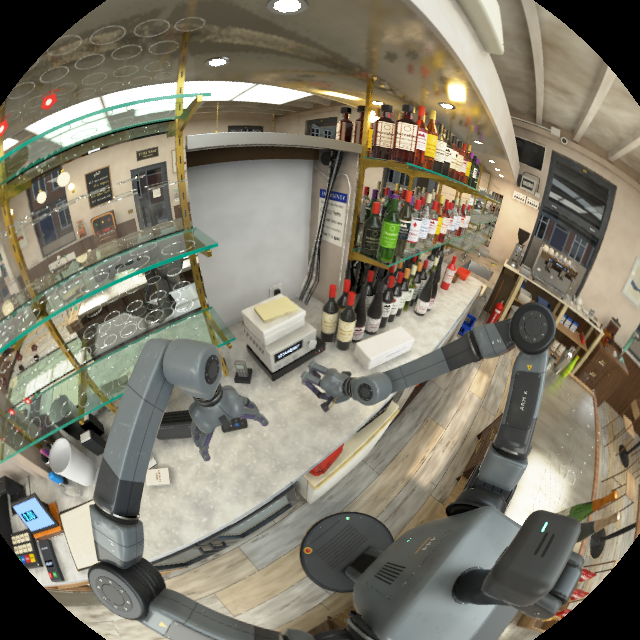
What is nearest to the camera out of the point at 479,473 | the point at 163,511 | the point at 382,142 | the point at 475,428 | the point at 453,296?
the point at 479,473

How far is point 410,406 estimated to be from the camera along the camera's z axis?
2.047 meters

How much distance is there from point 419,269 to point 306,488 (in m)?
1.403

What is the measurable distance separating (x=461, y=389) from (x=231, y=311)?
2.452m

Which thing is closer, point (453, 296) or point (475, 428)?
point (453, 296)

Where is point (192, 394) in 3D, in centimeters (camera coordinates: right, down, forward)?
(-21.4, 12.5, 33.4)

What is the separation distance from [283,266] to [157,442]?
1.048 meters

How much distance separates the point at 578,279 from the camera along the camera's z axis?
1.968 meters

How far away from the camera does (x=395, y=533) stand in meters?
1.121

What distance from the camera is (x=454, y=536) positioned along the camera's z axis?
0.205 metres

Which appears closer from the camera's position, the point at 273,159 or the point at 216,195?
the point at 216,195

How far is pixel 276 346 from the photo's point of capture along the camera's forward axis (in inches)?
33.94

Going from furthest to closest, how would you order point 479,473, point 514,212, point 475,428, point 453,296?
point 514,212, point 475,428, point 453,296, point 479,473

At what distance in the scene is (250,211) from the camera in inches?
36.52

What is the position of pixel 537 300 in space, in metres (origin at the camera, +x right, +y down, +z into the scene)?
(3.302, -0.296, 2.410)

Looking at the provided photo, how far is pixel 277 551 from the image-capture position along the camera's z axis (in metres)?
1.004

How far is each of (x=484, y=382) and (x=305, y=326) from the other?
2.551 meters

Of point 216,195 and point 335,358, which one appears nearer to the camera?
point 216,195

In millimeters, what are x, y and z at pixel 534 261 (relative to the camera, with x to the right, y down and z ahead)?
(3511, -957, 2552)

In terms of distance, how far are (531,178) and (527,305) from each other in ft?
12.666

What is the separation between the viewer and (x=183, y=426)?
0.625 metres

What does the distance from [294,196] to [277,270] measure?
0.406 m

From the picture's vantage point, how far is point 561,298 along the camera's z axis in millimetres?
2028
